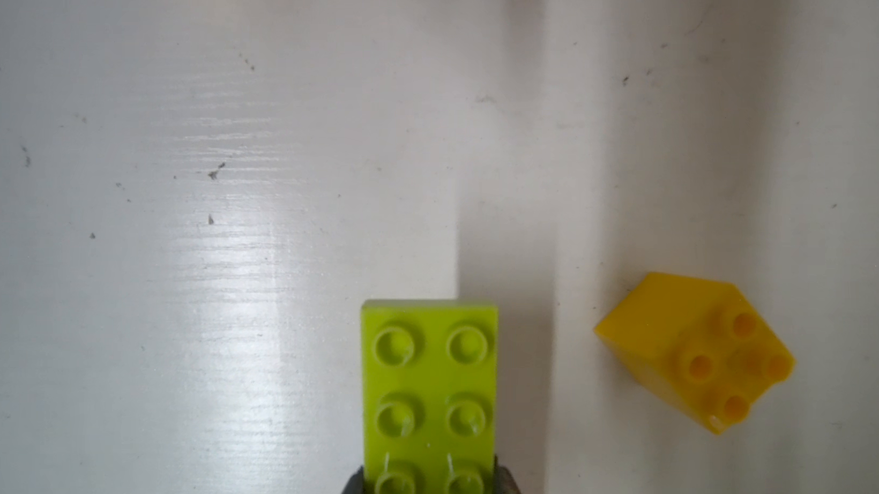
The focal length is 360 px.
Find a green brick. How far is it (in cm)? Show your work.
Location: (429, 341)
Edges: (364, 438), (493, 438)
Size in the image = 493 - 364 = 129 px
Real size: about 2.9 cm
Distance from the camera = focal length * real size / size in the image = 360 * 2.9 / 129 = 8.1 cm
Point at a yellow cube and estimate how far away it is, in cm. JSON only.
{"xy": [686, 334], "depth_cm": 10.6}
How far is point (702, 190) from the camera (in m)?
0.141
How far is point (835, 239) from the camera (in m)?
0.147
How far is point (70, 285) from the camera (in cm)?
13.3
